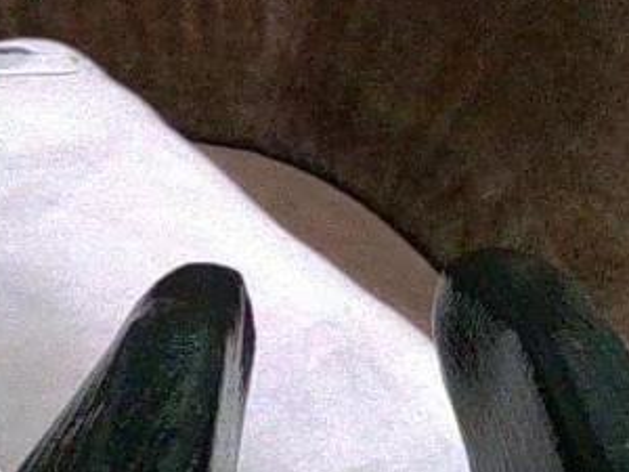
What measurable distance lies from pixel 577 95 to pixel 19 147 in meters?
0.29

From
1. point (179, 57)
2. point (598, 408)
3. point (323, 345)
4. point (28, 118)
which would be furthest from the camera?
point (179, 57)

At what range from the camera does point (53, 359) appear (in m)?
0.26

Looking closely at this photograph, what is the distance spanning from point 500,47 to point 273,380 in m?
0.29

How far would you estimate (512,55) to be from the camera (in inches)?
19.02

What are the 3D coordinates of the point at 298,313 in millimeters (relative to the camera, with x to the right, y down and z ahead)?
(-6, 27, 304)

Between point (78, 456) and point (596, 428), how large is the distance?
40 millimetres

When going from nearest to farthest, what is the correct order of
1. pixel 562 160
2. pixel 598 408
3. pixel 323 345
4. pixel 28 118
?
pixel 598 408 < pixel 323 345 < pixel 28 118 < pixel 562 160

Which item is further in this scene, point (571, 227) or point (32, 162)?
point (571, 227)

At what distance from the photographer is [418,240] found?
583 millimetres

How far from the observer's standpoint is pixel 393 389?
0.972ft

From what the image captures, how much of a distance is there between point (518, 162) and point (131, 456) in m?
0.45

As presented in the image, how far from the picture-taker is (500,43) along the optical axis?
486 millimetres

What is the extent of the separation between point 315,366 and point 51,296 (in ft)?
0.29

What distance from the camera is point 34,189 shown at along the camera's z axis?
1.019 ft

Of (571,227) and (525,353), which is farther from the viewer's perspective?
(571,227)

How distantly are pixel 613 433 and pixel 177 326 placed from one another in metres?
0.04

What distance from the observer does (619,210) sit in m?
0.46

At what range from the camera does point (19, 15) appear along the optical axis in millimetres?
535

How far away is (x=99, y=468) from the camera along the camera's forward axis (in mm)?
63

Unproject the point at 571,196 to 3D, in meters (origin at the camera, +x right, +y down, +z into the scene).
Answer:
(0.140, -0.022, 0.473)

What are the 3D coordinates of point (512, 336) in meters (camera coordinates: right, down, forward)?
(0.018, 0.009, 0.078)

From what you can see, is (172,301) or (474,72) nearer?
(172,301)
